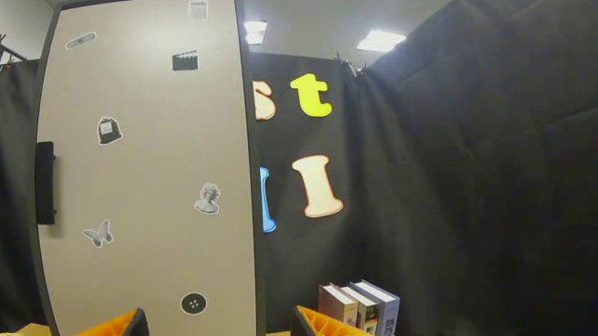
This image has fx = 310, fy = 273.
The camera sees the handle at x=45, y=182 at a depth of thirty-three centimetres.
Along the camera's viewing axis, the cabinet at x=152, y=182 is forty-one centimetres out.
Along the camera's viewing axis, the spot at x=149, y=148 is forty-two centimetres out.
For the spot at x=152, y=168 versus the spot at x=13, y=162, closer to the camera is the spot at x=152, y=168.
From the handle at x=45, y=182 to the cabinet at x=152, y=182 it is eighteen centimetres.
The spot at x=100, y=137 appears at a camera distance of thirty-nine centimetres.
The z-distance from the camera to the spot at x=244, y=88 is forty-seven centimetres.
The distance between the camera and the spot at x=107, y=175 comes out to thirty-nine centimetres.
